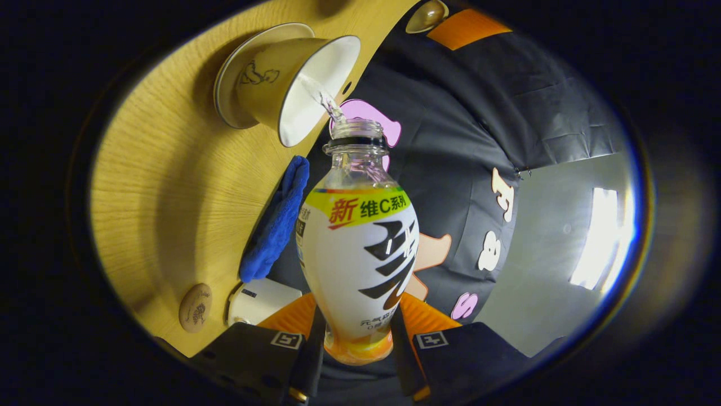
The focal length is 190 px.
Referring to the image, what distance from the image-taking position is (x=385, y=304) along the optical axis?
81mm

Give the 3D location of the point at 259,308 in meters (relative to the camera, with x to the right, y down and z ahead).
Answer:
(-0.212, 0.239, 0.276)

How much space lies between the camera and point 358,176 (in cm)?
8.1

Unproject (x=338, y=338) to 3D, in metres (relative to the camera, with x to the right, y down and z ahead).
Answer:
(-0.016, 0.103, 0.093)

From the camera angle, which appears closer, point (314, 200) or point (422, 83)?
point (314, 200)

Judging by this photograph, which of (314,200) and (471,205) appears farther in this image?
(471,205)

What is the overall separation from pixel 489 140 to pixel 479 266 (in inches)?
31.67

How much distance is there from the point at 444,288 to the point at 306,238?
88.5cm

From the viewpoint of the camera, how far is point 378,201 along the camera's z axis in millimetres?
75

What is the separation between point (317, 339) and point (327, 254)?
5.8 centimetres

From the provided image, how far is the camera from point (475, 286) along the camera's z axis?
2.712 ft

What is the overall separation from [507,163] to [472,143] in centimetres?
37.4

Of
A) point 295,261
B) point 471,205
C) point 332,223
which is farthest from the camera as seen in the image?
point 471,205

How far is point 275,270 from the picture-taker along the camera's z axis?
50.7cm

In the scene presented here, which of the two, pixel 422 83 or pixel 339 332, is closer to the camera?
pixel 339 332

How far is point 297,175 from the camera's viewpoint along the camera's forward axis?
15.84 inches

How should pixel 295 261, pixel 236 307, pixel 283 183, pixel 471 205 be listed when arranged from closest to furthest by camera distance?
pixel 236 307 < pixel 283 183 < pixel 295 261 < pixel 471 205

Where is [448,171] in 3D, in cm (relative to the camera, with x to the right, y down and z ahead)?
(40.1, -18.9, 74.6)

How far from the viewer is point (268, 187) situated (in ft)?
1.10

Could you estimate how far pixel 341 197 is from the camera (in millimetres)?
74

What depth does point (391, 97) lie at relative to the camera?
0.63 m

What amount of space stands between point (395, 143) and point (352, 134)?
67.4cm

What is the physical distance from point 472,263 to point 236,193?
41.28 inches
